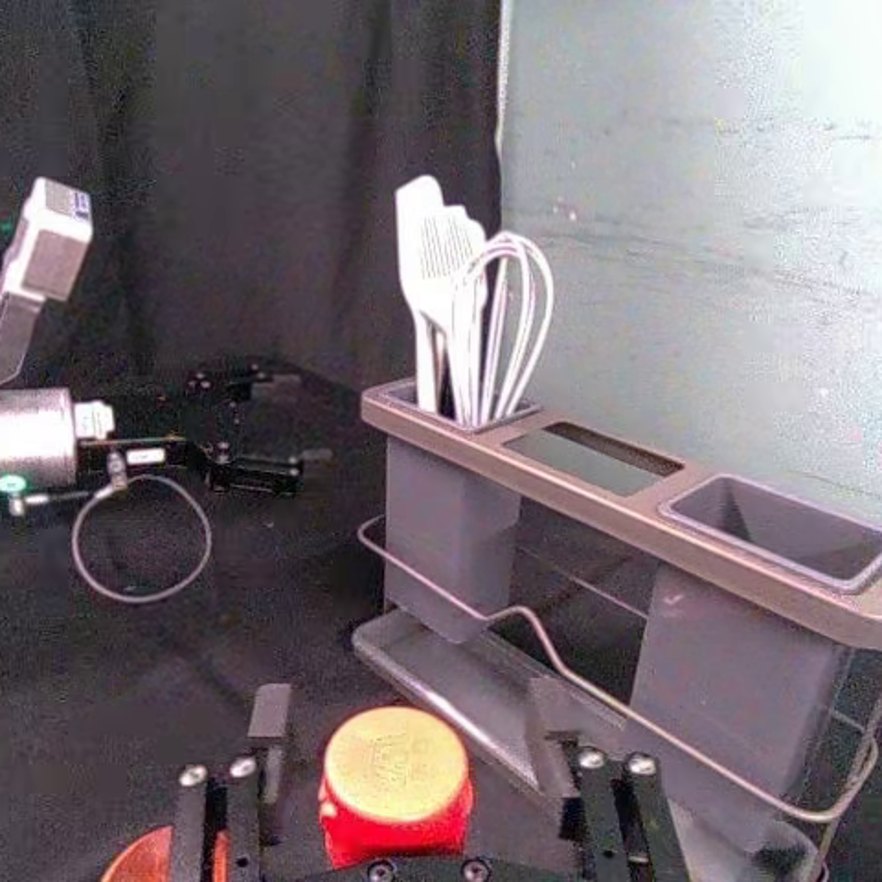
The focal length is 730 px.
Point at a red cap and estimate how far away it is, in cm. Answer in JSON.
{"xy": [395, 781], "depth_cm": 13.8}
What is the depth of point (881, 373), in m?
0.680
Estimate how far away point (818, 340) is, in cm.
71.4
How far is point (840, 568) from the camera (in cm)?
24.6
